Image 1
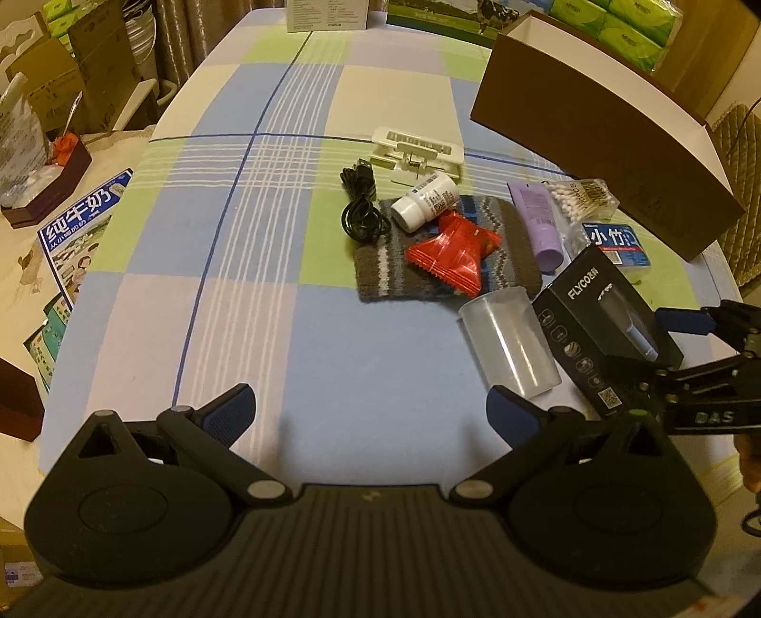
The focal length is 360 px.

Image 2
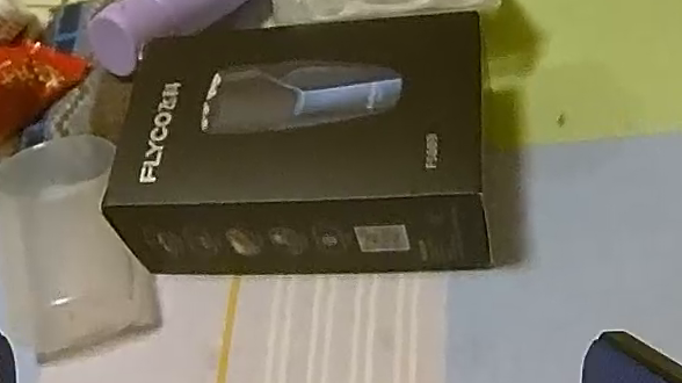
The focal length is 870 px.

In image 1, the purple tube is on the right.
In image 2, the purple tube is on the left.
